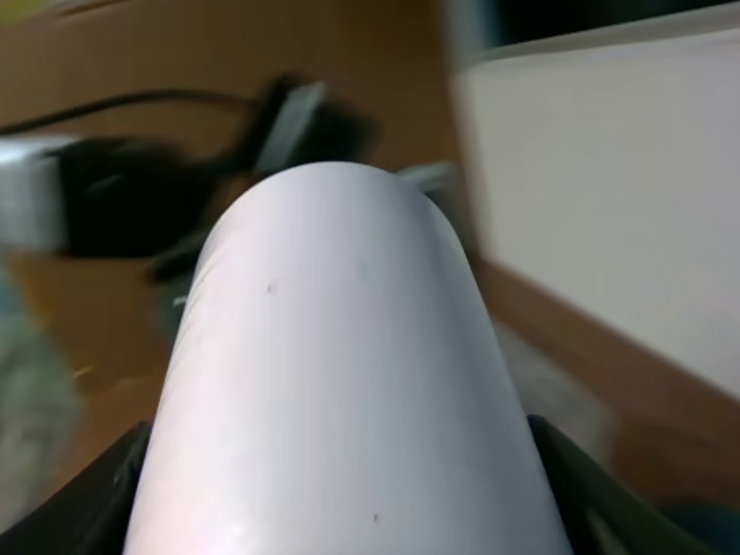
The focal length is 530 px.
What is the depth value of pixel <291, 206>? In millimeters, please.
117 mm
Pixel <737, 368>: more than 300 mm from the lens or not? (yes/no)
yes
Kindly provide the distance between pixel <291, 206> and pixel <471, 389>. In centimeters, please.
5.5 cm
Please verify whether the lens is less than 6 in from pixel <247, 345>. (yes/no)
yes
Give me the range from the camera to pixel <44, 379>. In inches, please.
36.4 in
